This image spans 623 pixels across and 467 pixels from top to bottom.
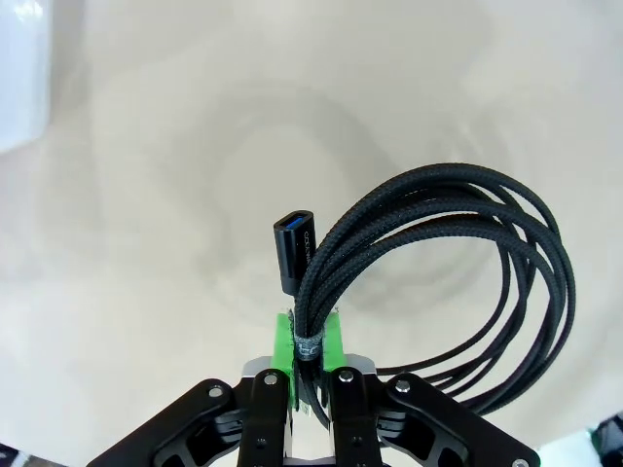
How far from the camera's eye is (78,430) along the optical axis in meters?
0.283

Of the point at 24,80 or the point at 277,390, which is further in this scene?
the point at 24,80

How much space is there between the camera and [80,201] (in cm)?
20.8

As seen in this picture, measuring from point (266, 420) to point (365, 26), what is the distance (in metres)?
0.199

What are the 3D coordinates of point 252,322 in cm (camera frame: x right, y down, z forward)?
(-4.0, 5.7, 23.7)

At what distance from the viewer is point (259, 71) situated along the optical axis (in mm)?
185

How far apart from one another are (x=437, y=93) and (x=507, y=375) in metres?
0.237

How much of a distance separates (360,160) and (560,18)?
7.32 inches

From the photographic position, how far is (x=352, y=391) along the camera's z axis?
9.6 cm

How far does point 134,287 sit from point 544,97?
1.030 ft

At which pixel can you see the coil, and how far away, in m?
[458,273], 0.227 m

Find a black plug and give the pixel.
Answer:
(293, 251)

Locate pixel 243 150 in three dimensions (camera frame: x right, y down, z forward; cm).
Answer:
(-3.9, -5.2, 20.0)

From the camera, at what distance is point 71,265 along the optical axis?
223 mm

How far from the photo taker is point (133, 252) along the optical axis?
0.723 feet

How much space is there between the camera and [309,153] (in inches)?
7.92

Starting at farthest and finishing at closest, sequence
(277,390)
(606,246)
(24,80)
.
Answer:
(606,246)
(24,80)
(277,390)

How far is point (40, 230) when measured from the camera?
21.4 cm
